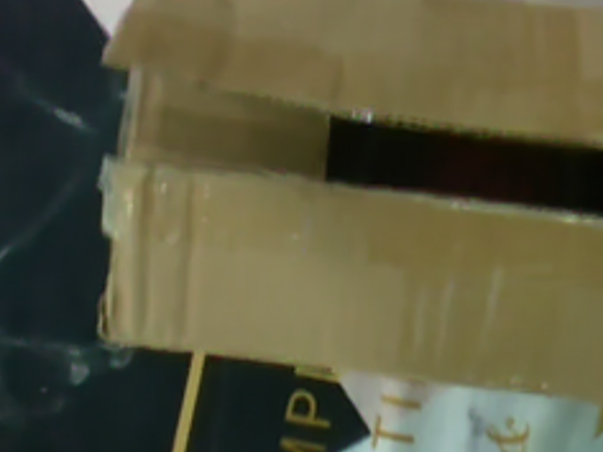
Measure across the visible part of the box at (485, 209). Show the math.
Actual size ≈ 11.2 cm
Edge pixels: (463, 385), (512, 0)
Apparent size = √((512 - 463)² + (385 - 0)²) = 388 px
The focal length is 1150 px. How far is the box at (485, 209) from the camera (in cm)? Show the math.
Distance from the camera = focal length · actual size / apparent size = 1150 · 11.2 / 388 = 33.2 cm
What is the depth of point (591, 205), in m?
0.409
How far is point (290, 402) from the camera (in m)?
0.468
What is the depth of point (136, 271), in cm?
32.7
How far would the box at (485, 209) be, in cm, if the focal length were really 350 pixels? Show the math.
Distance from the camera = focal length · actual size / apparent size = 350 · 11.2 / 388 = 10.1 cm
